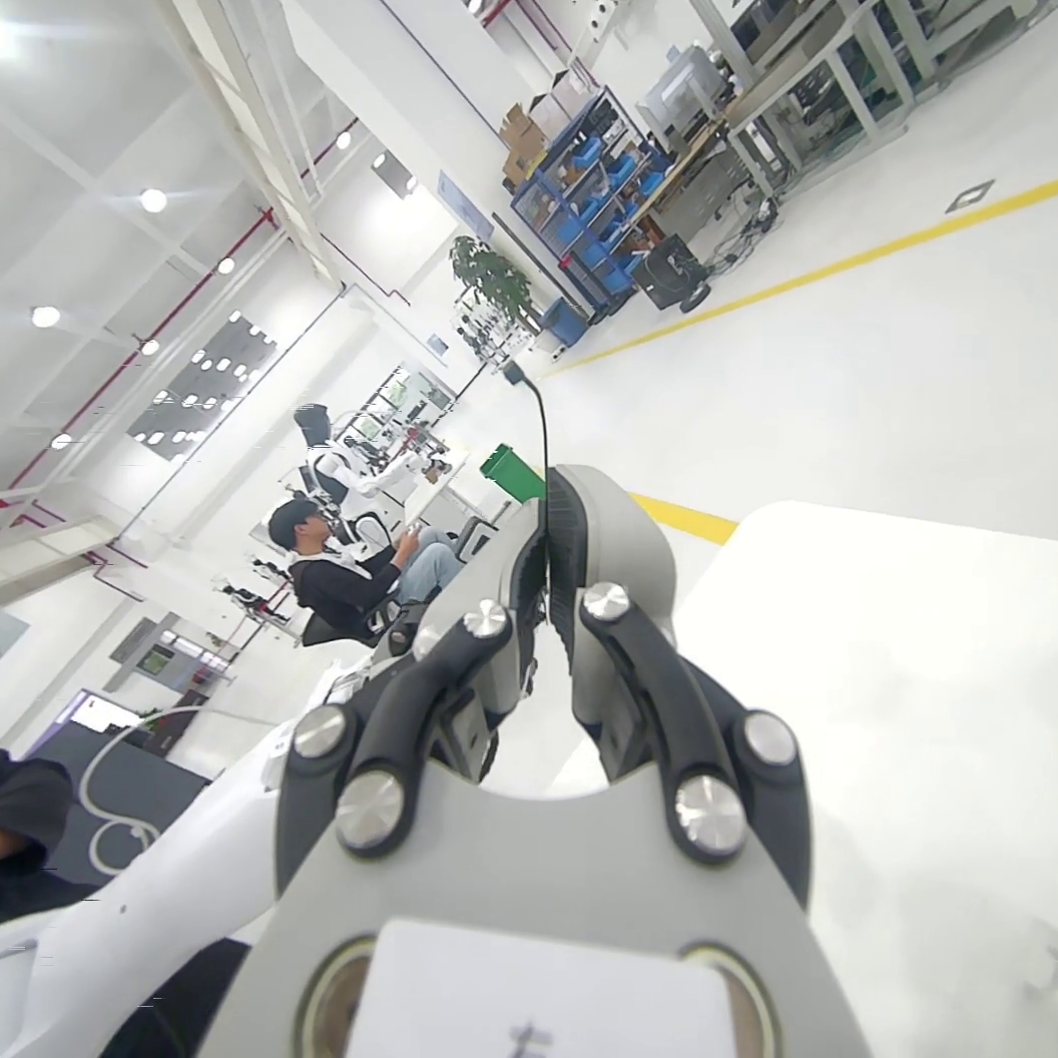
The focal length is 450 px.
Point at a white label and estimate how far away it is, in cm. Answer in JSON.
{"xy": [446, 990], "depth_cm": 4.6}
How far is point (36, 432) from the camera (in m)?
4.697
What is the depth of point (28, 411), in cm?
443.9
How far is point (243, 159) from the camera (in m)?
4.862
